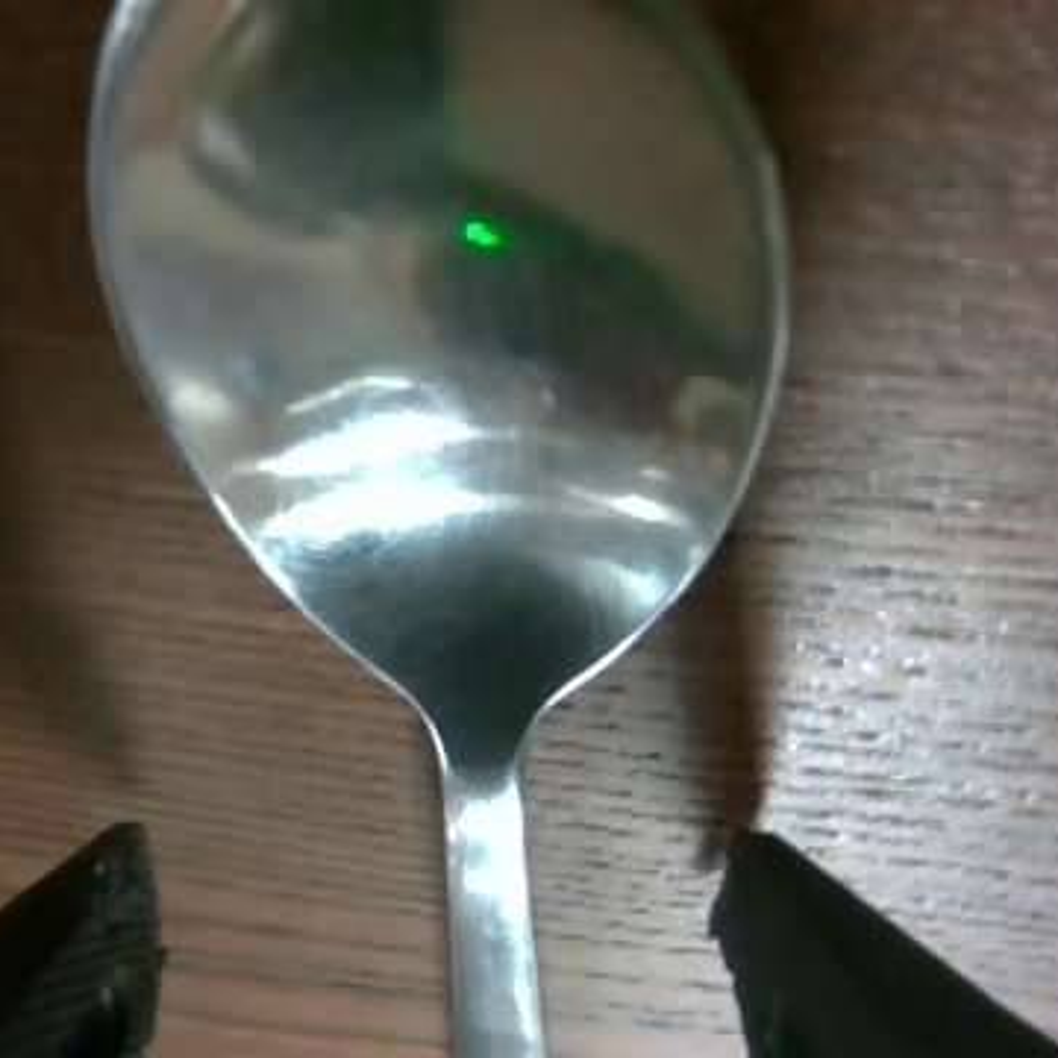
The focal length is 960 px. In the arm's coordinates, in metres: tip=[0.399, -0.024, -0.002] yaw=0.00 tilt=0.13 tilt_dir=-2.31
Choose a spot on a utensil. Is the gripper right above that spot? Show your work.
Utensil: pixel (439, 218)
Going straight down, the gripper lands at: (438, 830)
Offset right in the image ~ 0.000 m
Offset up in the image ~ 0.063 m
Image right, in the arm's axes = (cos(yaw), sin(yaw)) = (cos(0.00), sin(0.00)) = (1.000, 0.000)
Image up, in the arm's axes = (-sin(yaw), cos(yaw)) = (0.000, 1.000)
Move = offset right * image right + offset up * image up = 0.000 * (1.000, 0.000) + 0.063 * (0.000, 1.000) = (0.000, 0.063) m
Goal = tip + move = (0.399, -0.024) + (0.000, 0.063) = (0.399, 0.039) m
Distance to move = sqrt(0.000**2 + 0.063**2) = 0.063 m
Lined up (within 0.02 m)? 0.063 >= 0.02, so no
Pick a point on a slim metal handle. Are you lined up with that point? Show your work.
Slim metal handle: pixel (492, 930)
Going straight down, the gripper lands at: (438, 830)
Offset right in the image ~ 0.006 m
Offset up in the image ~ -0.015 m
Image right, in the arm's axes = (cos(yaw), sin(yaw)) = (cos(0.00), sin(0.00)) = (1.000, 0.000)
Image up, in the arm's axes = (-sin(yaw), cos(yaw)) = (0.000, 1.000)
Move = offset right * image right + offset up * image up = 0.006 * (1.000, 0.000) + (-0.015) * (0.000, 1.000) = (0.006, -0.015) m
Goal = tip + move = (0.399, -0.024) + (0.006, -0.015) = (0.405, -0.039) m
Distance to move = sqrt(0.006**2 + (-0.015)**2) = 0.016 m
Lined up (within 0.02 m)? 0.016 < 0.02, so yes
